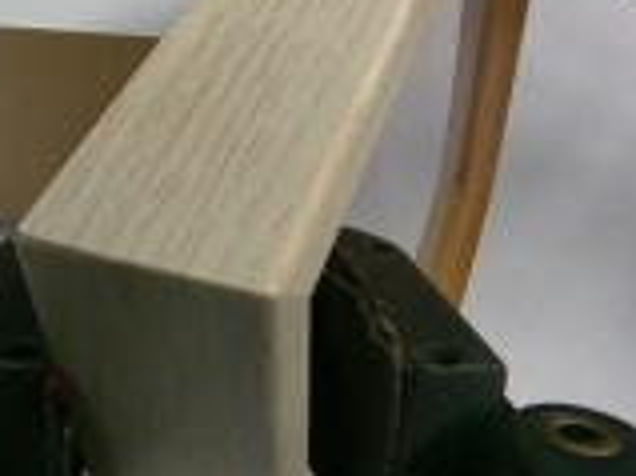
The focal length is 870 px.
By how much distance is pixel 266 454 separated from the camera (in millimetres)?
77

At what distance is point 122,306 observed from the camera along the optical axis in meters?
0.070

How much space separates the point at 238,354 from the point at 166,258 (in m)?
0.010

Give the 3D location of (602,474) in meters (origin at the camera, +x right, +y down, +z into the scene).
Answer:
(0.020, 0.018, 0.070)

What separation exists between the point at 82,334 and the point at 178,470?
0.69 inches

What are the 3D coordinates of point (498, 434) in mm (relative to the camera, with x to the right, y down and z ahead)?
(14, 16, 76)

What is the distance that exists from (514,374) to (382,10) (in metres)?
0.245

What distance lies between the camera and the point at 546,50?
46.1cm

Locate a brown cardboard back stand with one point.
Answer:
[38,122]

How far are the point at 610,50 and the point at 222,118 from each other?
17.18 inches

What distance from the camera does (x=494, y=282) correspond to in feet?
1.134

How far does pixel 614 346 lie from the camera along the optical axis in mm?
348

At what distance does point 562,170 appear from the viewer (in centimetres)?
40.3

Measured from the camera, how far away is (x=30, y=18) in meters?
0.345

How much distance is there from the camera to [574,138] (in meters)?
0.422

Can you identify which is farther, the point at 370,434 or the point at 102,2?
the point at 102,2
